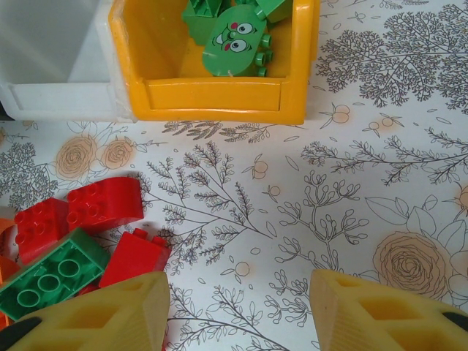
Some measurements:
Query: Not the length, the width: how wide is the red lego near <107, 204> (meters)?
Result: approximately 0.035 meters
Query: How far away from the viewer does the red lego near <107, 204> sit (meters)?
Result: approximately 0.198 meters
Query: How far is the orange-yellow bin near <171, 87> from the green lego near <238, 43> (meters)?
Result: approximately 0.057 meters
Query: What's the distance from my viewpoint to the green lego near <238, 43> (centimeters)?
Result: approximately 19.8 centimeters
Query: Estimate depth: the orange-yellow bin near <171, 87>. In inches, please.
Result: approximately 7.4 inches
